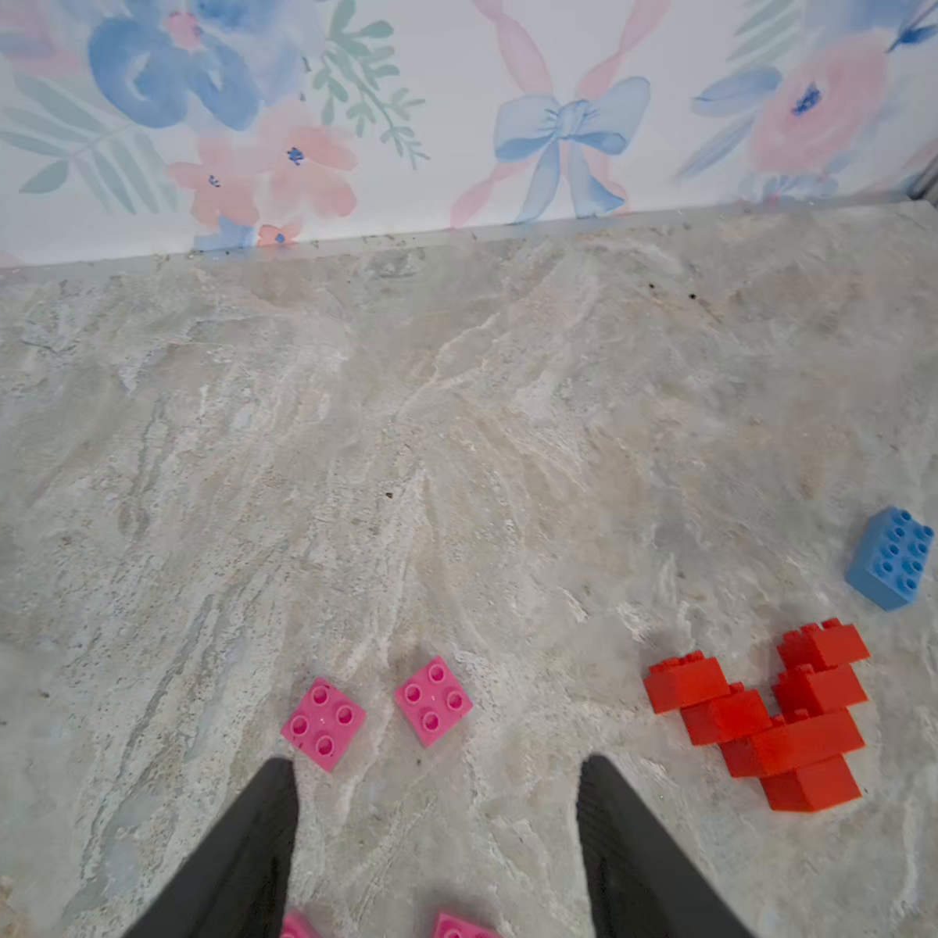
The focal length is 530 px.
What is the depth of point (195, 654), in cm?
29.6
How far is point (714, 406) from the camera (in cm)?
42.5
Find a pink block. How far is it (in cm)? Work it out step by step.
Position in the image: (322, 728)
Edge pixels: (298, 705), (349, 743)
Size in the image = √((349 − 298)² + (743 − 705)²) = 64 px
True size ≈ 3.2 cm
Depth = focal length × true size ÷ size in the image = 530 × 3.2 ÷ 64 = 26.5 cm
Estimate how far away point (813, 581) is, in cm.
36.1
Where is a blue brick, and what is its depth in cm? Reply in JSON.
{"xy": [890, 561], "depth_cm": 35.6}
